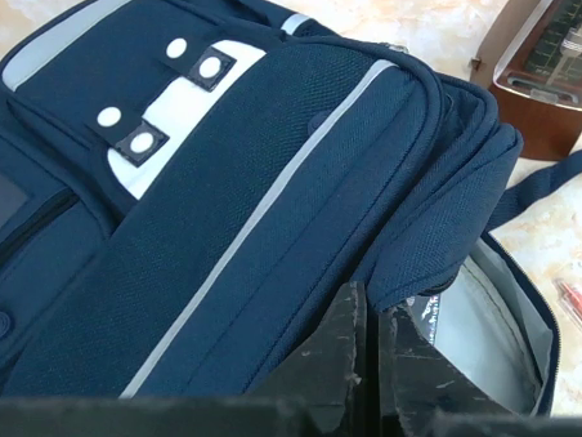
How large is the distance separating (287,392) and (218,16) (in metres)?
0.329

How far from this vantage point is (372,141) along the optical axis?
211 millimetres

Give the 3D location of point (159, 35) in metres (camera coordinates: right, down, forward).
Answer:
(-0.082, -0.117, 0.373)

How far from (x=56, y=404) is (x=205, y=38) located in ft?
1.143

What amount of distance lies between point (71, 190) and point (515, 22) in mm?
313

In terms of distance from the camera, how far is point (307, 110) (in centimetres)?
24.5

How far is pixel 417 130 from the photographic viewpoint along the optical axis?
203mm

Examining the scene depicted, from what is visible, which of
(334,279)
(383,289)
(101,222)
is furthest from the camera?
(101,222)

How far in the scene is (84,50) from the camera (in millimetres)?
372

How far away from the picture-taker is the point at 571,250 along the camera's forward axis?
411 mm

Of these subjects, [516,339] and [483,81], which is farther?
[483,81]

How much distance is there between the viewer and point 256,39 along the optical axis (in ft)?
1.127

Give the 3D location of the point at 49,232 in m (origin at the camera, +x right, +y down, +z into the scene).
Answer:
(-0.127, 0.008, 0.318)

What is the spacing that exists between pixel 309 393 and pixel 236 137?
19.7 centimetres

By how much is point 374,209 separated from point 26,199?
219mm

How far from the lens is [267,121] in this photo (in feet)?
0.847

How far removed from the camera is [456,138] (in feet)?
0.658

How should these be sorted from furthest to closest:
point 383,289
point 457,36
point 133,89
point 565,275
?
point 457,36
point 565,275
point 133,89
point 383,289

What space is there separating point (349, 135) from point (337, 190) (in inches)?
1.07

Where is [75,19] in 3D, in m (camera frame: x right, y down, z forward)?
(-0.140, -0.131, 0.394)

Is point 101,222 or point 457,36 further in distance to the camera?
point 457,36

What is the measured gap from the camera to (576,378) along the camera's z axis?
376 millimetres

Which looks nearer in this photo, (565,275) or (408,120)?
(408,120)
